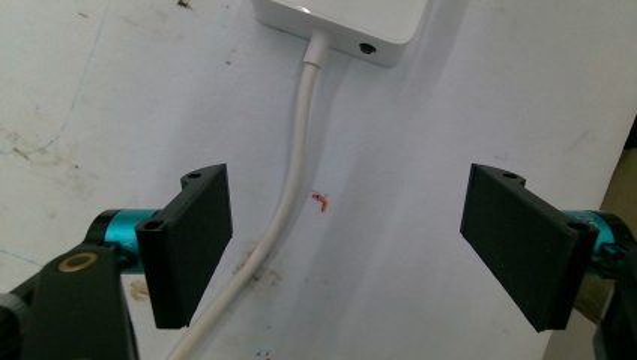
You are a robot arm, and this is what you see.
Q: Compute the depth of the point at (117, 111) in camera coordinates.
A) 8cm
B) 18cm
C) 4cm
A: B
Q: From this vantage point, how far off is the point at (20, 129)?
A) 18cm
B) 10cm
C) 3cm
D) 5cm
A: A
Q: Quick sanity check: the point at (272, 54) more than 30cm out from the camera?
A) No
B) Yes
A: A
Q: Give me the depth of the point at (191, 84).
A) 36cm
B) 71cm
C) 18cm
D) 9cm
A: C
